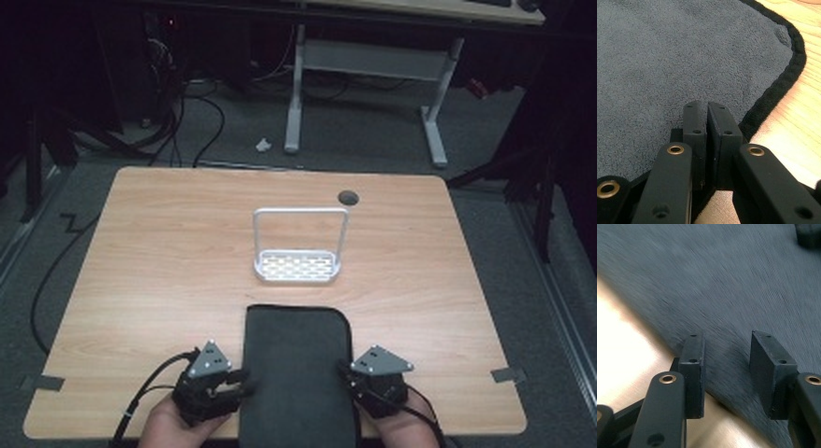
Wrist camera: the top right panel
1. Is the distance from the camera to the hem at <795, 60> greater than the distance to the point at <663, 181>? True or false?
true
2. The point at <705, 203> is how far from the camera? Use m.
0.087
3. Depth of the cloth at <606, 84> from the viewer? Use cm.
10.6
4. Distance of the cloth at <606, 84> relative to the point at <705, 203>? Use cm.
7.9
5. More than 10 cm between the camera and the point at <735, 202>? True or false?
false
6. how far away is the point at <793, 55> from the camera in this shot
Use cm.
13.3
